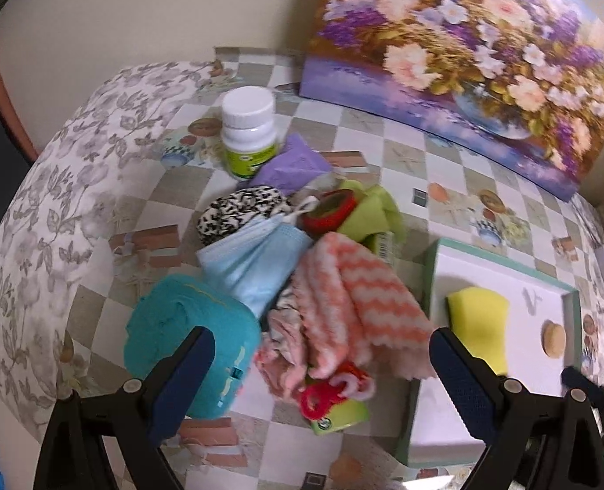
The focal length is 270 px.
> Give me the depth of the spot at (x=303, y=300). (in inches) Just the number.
8.3
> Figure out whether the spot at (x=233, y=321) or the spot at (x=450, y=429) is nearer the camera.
spot at (x=233, y=321)
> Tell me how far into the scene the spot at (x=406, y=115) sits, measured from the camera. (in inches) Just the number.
14.4
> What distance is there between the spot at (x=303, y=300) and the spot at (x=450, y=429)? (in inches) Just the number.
8.1
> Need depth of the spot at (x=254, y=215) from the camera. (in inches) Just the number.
9.3
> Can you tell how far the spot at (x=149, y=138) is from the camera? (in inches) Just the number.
13.0
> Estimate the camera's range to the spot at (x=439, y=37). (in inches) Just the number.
10.2
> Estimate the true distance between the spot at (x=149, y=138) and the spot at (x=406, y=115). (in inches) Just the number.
15.4
